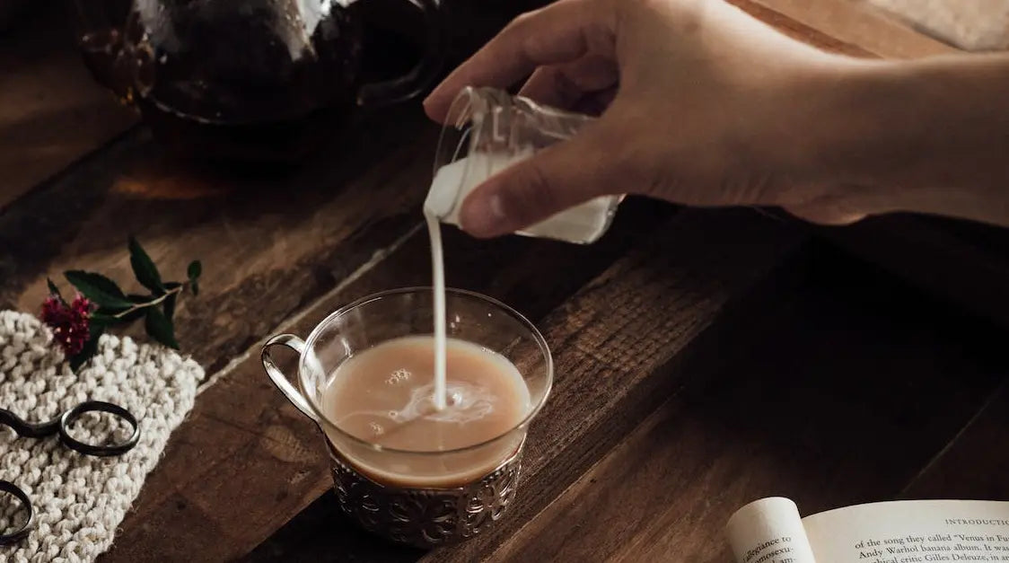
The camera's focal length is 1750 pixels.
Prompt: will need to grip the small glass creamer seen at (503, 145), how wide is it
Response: roughly 4.8 cm

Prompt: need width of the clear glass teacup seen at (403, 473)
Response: roughly 9.1 cm

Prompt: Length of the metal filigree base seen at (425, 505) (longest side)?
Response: roughly 6.0 cm

